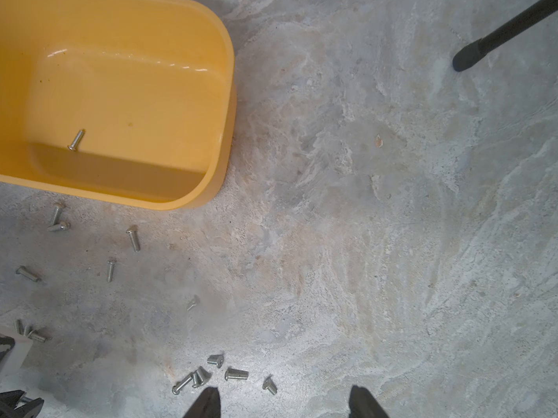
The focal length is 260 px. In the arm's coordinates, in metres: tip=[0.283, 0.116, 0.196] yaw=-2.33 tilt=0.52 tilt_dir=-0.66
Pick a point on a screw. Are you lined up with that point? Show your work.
Screw: at (21, 270)
Where the gripper would land: (295, 309)
Gap right in the image ≈ -0.306 m
Gap up in the image ≈ 0.036 m
Image right, in the arm's axes = (cos(yaw), sin(yaw)) = (cos(-2.33), sin(-2.33)) = (-0.688, -0.725)
Image up, in the arm's axes = (-sin(yaw), cos(yaw)) = (0.725, -0.688)
Move = gap right × image right + gap up × image up = -0.306 × (-0.688, -0.725) + 0.036 × (0.725, -0.688) = (0.237, 0.197) m
Target = tip + move = (0.283, 0.116) + (0.237, 0.197) = (0.520, 0.313) m
Length of the move = √(0.237² + 0.197²) = 0.308 m
Lined up (within 0.02 m)? 0.308 ≥ 0.02, so no
